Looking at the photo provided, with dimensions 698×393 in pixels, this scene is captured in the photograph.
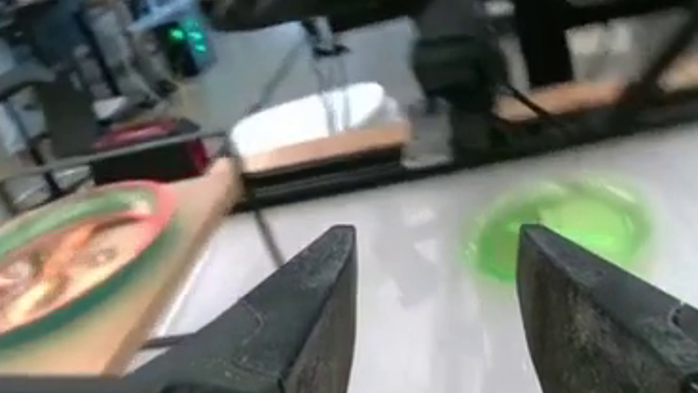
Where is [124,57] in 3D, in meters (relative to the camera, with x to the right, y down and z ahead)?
(-1.391, -0.863, 3.829)

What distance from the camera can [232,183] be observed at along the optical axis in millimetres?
439

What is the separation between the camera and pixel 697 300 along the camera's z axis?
0.402 metres

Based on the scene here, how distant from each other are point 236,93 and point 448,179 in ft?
9.889

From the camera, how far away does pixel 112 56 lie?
3.810 m

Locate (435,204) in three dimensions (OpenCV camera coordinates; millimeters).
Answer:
(87, 7, 612)

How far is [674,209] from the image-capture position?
489 millimetres

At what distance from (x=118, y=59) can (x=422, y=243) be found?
3.688 m

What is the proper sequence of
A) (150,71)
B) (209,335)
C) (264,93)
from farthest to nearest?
(150,71) → (264,93) → (209,335)

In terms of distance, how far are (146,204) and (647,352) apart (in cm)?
37.7

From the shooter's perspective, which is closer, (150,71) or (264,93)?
(264,93)

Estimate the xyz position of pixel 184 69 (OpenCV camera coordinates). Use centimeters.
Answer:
(-111.9, -87.4, 421.6)

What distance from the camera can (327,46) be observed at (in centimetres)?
106.1

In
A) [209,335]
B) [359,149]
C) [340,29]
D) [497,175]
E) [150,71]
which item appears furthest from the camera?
[150,71]

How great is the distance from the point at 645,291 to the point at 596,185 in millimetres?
509

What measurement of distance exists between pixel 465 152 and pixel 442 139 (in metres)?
0.036

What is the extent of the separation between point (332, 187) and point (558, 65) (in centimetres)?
43.2

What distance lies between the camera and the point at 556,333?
0.283 feet

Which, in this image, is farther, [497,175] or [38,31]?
[38,31]

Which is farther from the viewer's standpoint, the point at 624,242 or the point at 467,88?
the point at 467,88

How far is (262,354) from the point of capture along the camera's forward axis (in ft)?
0.214

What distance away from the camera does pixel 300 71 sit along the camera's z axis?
11.784ft

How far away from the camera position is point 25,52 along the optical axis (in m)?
3.470
